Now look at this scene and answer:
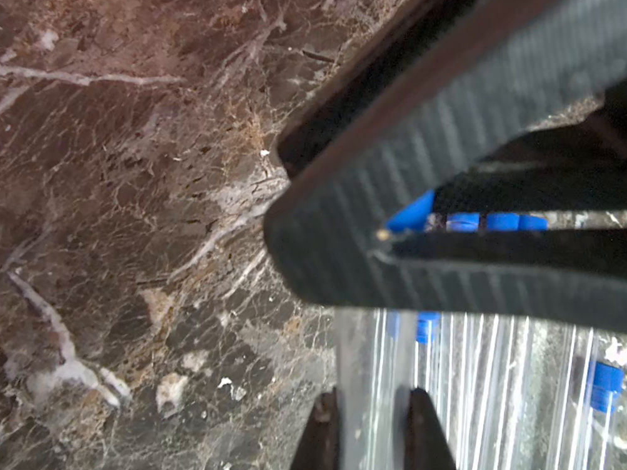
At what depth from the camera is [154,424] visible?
20.1cm

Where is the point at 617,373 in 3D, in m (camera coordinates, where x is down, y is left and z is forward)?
(0.063, -0.149, 0.199)

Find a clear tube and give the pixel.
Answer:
(367,463)

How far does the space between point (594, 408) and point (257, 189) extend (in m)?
0.196

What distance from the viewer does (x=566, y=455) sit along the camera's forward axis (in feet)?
0.684

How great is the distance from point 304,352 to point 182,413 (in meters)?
0.056

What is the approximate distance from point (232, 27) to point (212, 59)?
0.060 ft

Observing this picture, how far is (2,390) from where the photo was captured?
0.199 meters

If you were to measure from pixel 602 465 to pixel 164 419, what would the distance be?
0.209m

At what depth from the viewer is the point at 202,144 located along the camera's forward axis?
0.205 m

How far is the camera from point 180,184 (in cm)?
20.4

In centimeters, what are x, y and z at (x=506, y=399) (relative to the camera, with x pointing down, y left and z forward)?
(7.3, -9.4, 20.7)

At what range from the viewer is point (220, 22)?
8.12 inches

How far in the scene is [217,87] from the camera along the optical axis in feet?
0.675

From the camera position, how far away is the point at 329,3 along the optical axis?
0.209 meters
